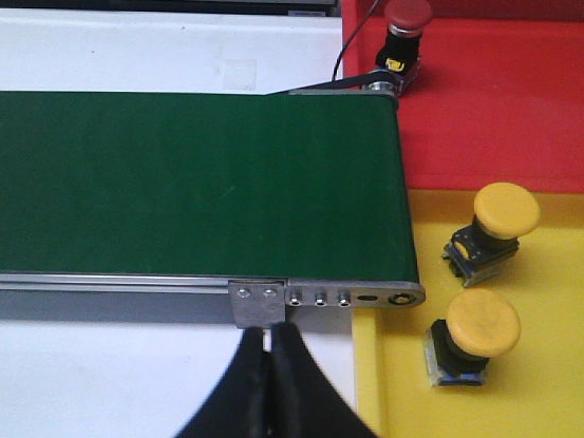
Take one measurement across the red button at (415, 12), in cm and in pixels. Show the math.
Physical size ≈ 3.7 cm
Opposite edges: (384, 12), (432, 12)
Size in the image = 432 − 384 = 48 px
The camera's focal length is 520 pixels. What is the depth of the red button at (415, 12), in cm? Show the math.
Depth = focal length × physical size ÷ size in the image = 520 × 3.7 ÷ 48 = 40.1 cm
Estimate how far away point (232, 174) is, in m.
0.340
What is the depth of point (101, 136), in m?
0.359
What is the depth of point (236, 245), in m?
0.312
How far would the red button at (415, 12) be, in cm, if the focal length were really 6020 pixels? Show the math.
Depth = focal length × physical size ÷ size in the image = 6020 × 3.7 ÷ 48 = 464.0 cm
